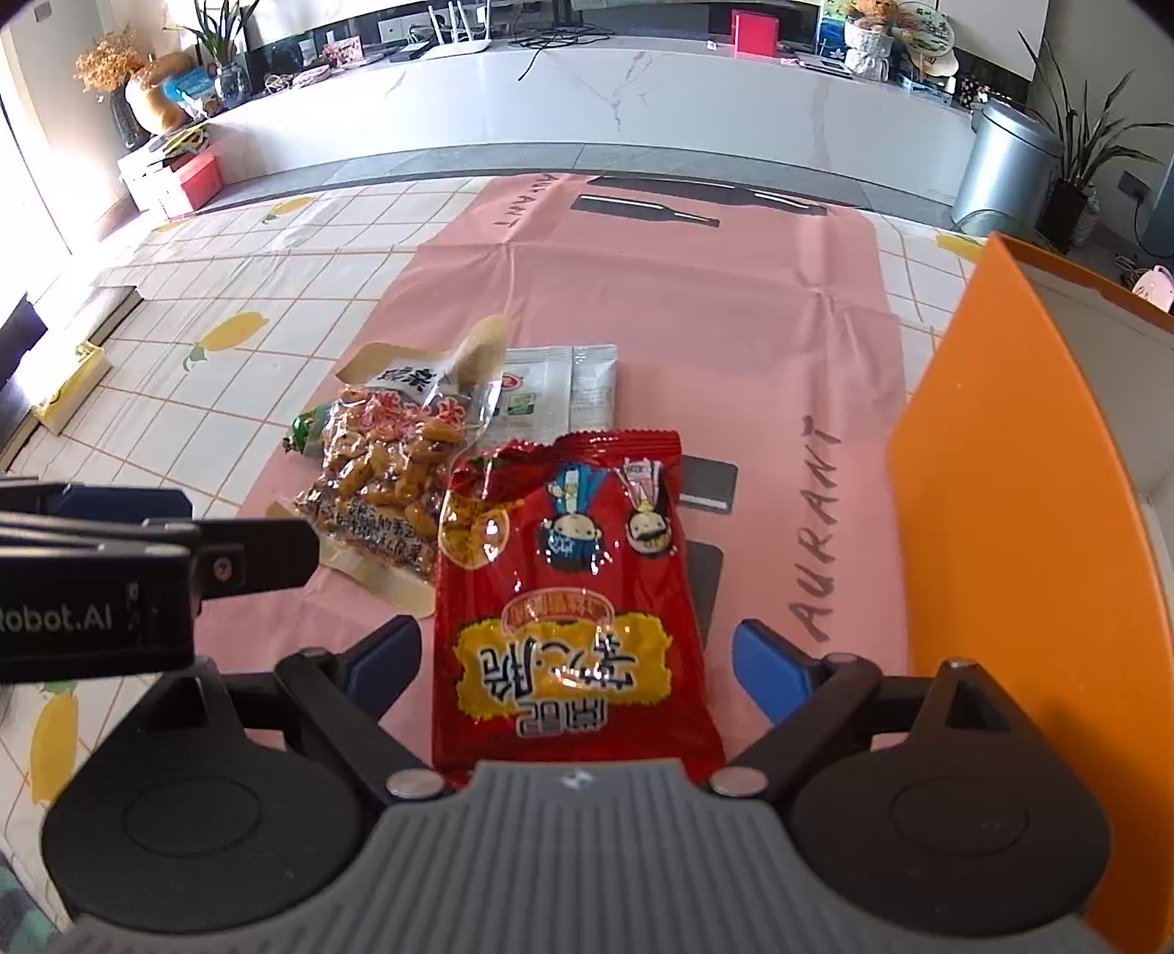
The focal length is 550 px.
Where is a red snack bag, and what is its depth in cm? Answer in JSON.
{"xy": [569, 647], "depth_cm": 15.5}
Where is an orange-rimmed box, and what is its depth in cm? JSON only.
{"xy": [1033, 442], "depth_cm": 11.1}
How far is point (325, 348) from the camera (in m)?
0.28
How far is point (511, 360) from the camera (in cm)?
25.0
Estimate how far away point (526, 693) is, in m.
0.15
